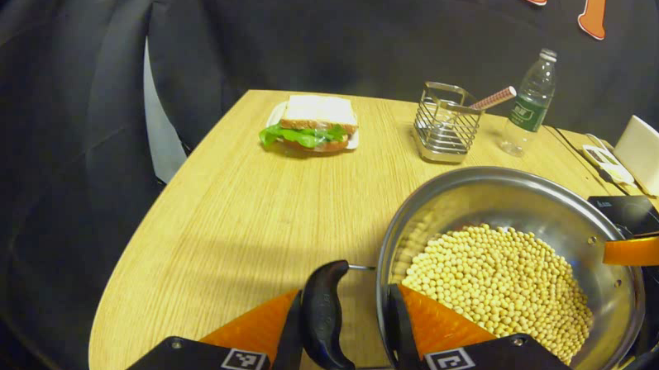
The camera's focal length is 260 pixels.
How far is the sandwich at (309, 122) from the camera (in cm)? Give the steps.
True size: about 10.6 cm
Edges: (280, 120), (357, 126)
Size in pixels = sqrt((357 - 280)^2 + (126 - 120)^2) = 77 px
Depth = focal length * true size / size in pixels = 260 * 10.6 / 77 = 35.8 cm
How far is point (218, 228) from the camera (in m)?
0.236
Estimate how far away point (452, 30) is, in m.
0.524
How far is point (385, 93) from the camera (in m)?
0.656
